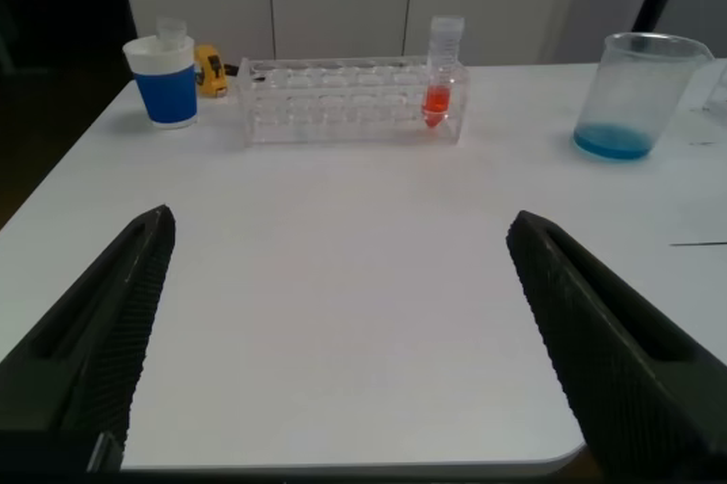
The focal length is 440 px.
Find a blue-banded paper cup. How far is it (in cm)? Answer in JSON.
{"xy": [162, 68], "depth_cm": 47.6}
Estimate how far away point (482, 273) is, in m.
0.318
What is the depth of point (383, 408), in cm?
23.8
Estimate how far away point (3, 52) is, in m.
3.018
